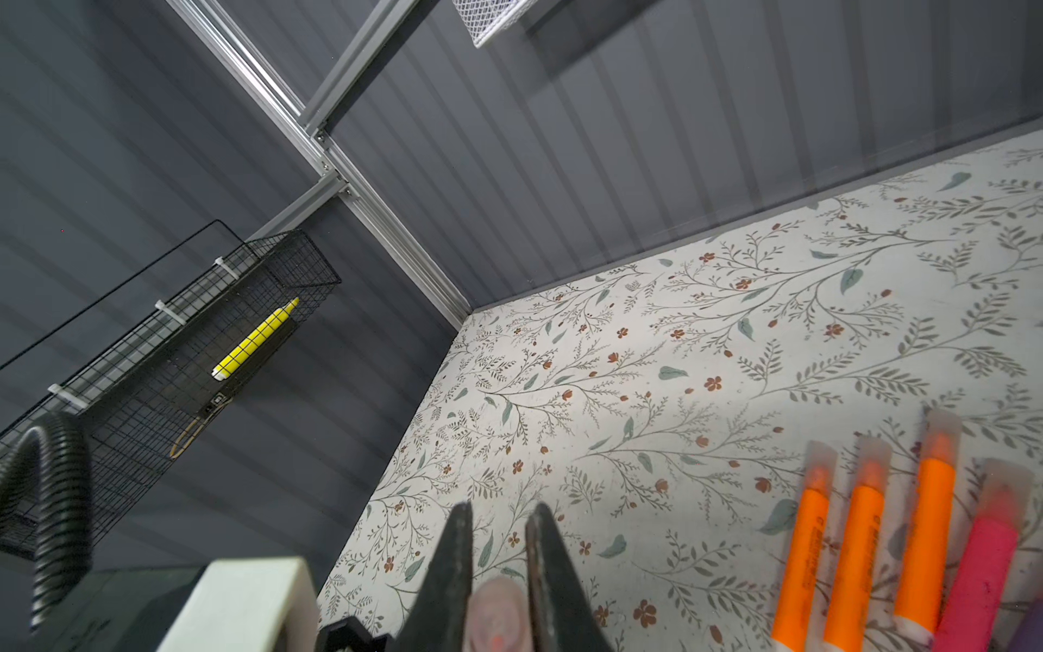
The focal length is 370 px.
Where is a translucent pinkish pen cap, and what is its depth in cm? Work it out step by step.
Pixel: (874, 449)
Endpoints: (869, 485), (876, 438)
Size in pixels = sqrt((876 - 869)**2 + (485 - 438)**2) = 48 px
Real size ~ 3.3 cm
Depth = focal length * real size / size in pixels = 370 * 3.3 / 48 = 25.4 cm
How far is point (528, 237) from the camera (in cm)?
68.8
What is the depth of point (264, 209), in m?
0.61
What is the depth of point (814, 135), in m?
0.43
